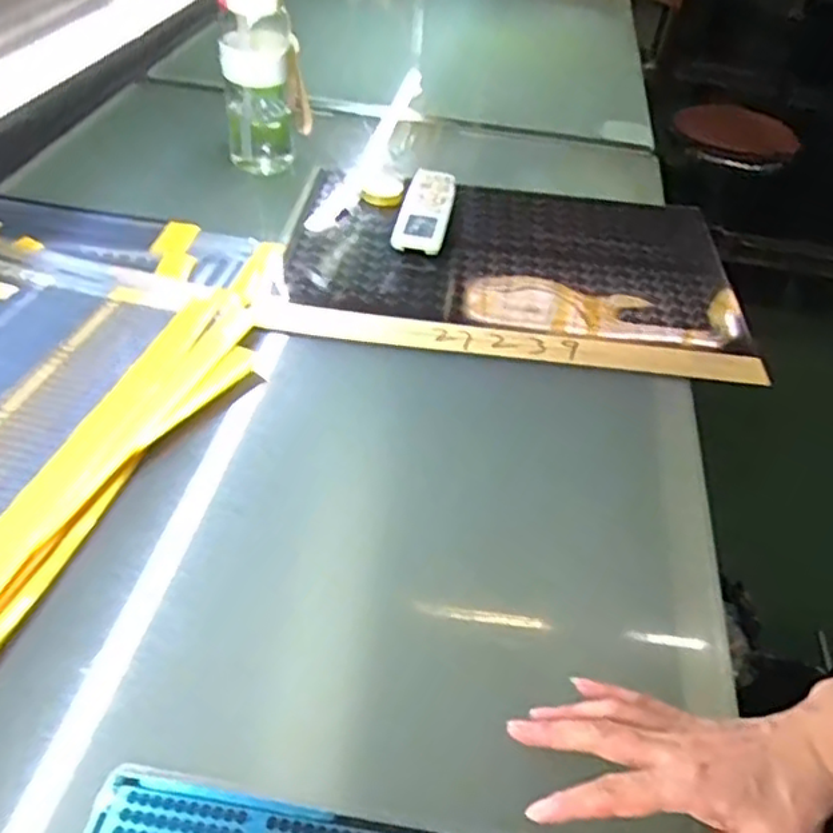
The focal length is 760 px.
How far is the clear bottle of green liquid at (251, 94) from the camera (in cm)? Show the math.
Edge pixels: (258, 22), (266, 176)
True size ≈ 18.8 cm
Size in the image = √((266 - 258)² + (176 - 22)²) = 154 px
Distance from the camera = focal length × true size / size in the image = 760 × 18.8 / 154 = 92.8 cm
